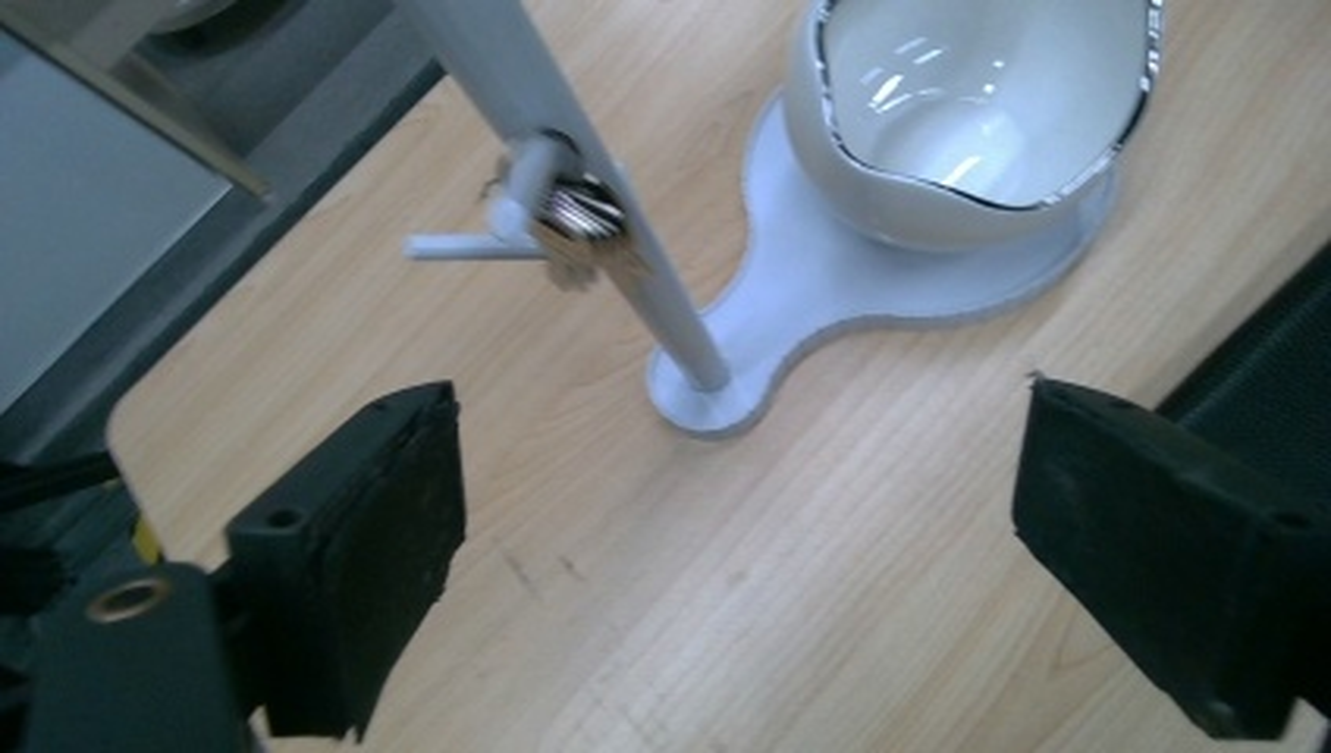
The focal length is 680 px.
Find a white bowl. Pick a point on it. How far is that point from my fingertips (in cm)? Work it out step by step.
Where the fingertips would meet: at (724, 422), depth: about 11.4 cm
White bowl: at (968, 101), depth: about 31.8 cm
Ahead = object depth - fingertip depth = 31.8 - 11.4 = 20.4 cm
Right of the fingertips: about 13.2 cm
Down from the fingertips: about -13.7 cm
Distance = sqrt(ahead^2 + right^2 + down^2) = sqrt(20.4^2 + 13.2^2 + (-13.7)^2) = 27.9 cm
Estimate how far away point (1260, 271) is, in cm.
27.9
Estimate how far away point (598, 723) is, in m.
0.291
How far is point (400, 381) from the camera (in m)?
0.378
